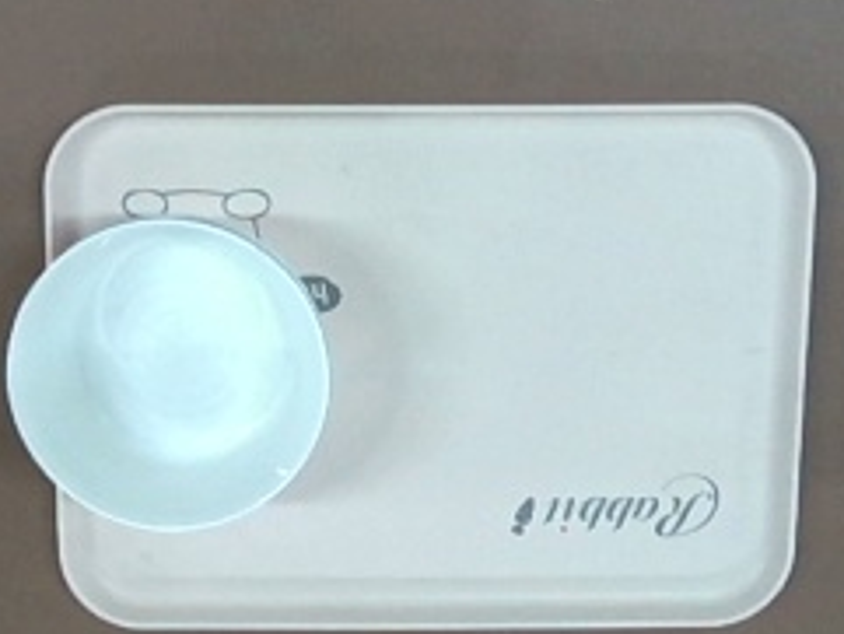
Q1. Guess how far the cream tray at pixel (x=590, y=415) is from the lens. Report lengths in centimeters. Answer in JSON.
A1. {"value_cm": 56.2}

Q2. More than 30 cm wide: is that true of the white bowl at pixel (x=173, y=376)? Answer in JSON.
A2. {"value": false}

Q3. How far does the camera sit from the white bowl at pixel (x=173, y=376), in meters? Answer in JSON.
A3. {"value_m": 0.544}

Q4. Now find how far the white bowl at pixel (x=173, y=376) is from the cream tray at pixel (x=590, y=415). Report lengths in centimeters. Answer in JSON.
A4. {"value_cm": 17.2}

